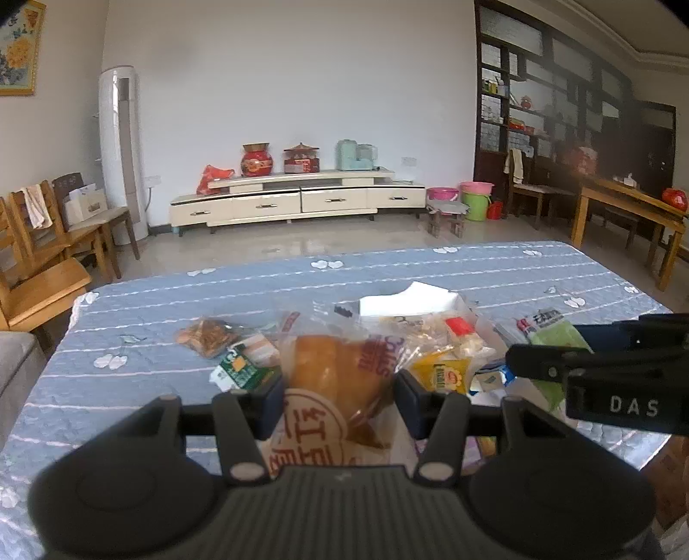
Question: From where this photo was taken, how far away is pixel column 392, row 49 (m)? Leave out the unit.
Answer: 2.28

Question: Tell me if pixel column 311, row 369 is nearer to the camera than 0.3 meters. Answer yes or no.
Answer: yes

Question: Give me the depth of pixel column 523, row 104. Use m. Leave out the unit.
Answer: 2.77

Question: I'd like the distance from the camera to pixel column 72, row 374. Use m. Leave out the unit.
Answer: 0.36

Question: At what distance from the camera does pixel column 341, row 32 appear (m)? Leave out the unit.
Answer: 2.14

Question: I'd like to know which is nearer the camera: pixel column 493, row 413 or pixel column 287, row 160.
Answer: pixel column 493, row 413

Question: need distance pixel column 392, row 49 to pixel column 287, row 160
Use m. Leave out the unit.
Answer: 1.49

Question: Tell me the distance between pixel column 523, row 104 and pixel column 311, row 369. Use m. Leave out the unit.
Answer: 4.11

